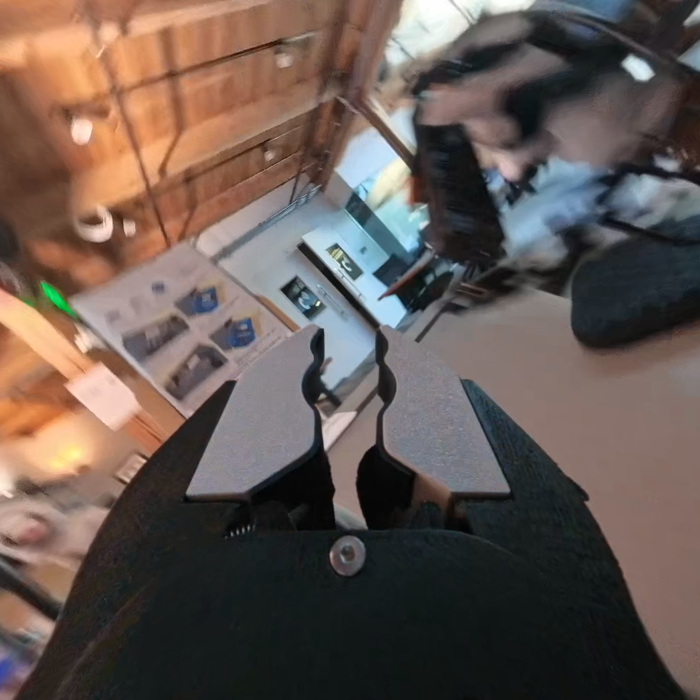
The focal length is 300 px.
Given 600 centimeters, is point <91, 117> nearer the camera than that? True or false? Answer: true
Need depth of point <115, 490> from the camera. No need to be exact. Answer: approximately 346 centimeters
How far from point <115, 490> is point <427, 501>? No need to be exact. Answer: approximately 465 centimeters
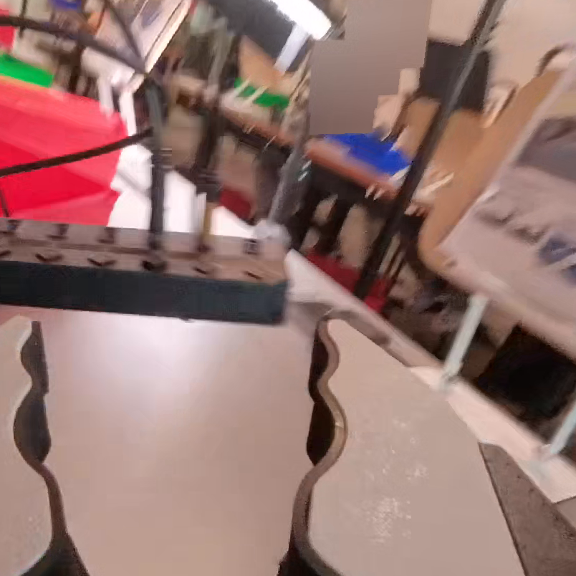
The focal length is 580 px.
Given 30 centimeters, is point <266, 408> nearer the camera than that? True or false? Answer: false
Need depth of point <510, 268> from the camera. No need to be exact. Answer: approximately 65 centimeters
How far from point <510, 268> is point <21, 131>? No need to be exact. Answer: approximately 82 centimeters
